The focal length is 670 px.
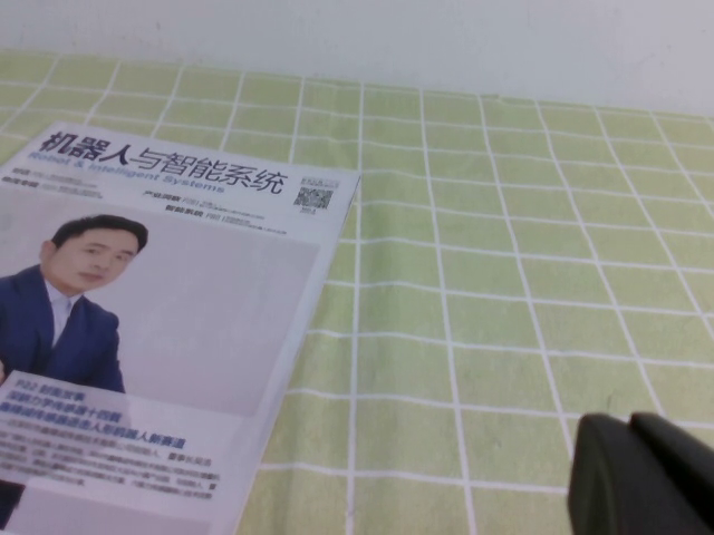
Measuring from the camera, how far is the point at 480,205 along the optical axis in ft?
1.432

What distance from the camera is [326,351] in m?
0.328

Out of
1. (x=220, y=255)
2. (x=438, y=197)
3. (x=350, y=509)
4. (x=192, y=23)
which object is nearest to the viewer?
(x=350, y=509)

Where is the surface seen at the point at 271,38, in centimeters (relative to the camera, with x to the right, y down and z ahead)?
(-6.5, -19.1, 53.3)

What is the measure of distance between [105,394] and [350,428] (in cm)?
10.8

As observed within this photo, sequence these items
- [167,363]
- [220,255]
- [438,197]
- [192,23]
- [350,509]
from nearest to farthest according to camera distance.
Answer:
[350,509] < [167,363] < [220,255] < [438,197] < [192,23]

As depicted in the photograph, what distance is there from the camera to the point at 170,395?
11.77 inches

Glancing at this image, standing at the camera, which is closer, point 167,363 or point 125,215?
point 167,363

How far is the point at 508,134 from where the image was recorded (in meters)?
0.511

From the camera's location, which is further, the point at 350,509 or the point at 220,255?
the point at 220,255

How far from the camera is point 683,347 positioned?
1.166 ft

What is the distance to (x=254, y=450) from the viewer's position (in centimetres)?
28.2

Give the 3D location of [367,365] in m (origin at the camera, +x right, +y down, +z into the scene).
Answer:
(0.006, 0.040, 0.324)

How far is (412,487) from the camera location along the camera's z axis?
27.7 centimetres

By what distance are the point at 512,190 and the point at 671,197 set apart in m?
0.110

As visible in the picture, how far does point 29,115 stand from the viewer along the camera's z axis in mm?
469

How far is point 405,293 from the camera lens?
0.365 m

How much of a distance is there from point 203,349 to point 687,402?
0.232 m

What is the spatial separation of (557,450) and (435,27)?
349mm

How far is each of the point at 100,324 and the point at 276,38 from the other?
0.989ft

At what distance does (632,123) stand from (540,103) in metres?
0.073

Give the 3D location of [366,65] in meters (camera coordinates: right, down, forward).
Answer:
(0.009, -0.174, 0.544)

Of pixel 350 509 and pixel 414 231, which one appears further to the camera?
pixel 414 231
